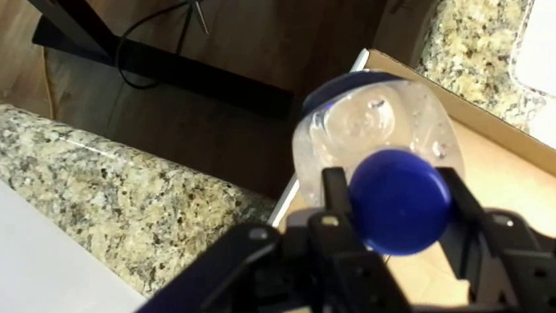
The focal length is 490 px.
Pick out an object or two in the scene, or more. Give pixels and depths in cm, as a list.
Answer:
- shallow cardboard tray (546, 189): 45.7 cm

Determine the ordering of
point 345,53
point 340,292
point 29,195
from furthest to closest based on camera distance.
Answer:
1. point 345,53
2. point 29,195
3. point 340,292

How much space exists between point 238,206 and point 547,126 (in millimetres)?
318

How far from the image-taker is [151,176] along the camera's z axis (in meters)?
0.443

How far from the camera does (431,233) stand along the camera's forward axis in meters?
0.147

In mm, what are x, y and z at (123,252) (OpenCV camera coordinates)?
(-134, 84, 433)

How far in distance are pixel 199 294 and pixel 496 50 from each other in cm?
47.2

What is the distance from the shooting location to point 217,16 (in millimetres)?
1296

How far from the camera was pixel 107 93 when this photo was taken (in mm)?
1261

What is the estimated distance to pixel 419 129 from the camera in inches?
6.99

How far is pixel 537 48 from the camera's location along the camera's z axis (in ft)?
2.113

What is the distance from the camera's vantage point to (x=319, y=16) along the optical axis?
129.9 cm

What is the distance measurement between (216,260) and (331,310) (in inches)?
1.14

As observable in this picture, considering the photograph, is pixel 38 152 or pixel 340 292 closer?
pixel 340 292

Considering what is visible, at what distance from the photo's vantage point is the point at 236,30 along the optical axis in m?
1.291

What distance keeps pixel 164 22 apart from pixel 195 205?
944mm

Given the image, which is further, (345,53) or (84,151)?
(345,53)

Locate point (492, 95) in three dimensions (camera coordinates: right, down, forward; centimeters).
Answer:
(21.6, -6.2, 47.7)
